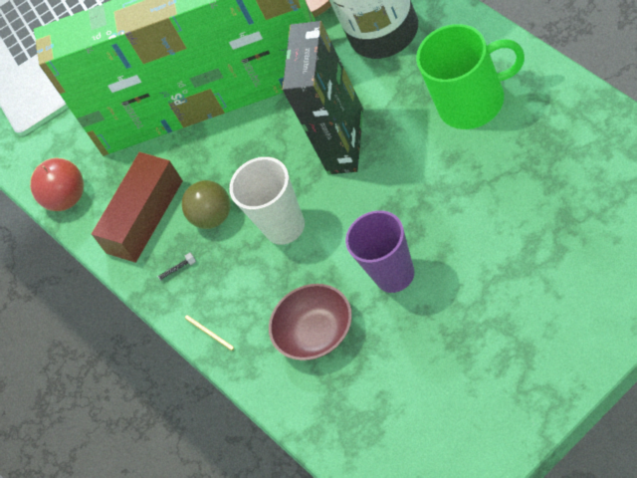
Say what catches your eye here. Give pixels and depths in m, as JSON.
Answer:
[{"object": "box", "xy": [165, 63], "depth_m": 2.189}]

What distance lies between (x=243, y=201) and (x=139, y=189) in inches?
5.88

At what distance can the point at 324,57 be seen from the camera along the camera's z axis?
2.085 metres

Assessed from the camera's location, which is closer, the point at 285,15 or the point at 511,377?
the point at 511,377

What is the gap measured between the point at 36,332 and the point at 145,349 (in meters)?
0.207

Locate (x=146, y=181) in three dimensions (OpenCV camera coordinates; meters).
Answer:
(-0.201, -0.067, 2.204)

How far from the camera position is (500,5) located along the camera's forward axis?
10.353ft

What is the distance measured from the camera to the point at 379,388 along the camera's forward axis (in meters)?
2.014

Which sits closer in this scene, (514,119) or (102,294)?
(514,119)

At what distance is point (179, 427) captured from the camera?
290.8cm

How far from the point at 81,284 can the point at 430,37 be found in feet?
3.792

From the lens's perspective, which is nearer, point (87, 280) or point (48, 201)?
point (48, 201)

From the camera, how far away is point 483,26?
7.322ft

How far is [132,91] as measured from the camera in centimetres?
221.7

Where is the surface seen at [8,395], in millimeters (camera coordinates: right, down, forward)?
(-501, 253, 3038)

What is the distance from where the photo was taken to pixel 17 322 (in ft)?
10.208

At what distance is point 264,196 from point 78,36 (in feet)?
0.925

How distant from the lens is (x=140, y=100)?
223.3 cm
